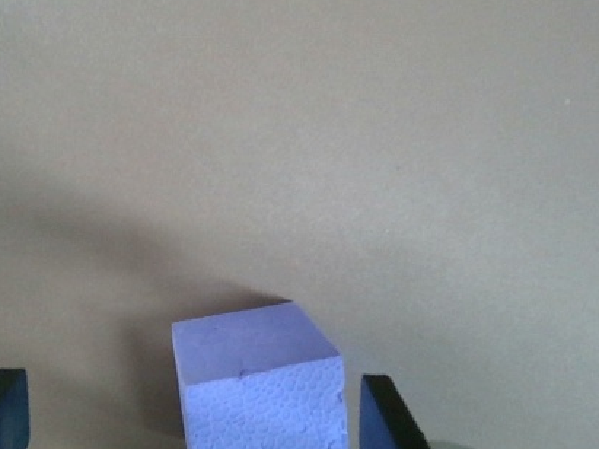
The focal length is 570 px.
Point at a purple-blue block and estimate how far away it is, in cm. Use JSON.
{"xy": [260, 372], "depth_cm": 20.0}
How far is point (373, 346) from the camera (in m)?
0.270
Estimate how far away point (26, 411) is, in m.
0.153
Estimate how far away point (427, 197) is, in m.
0.265
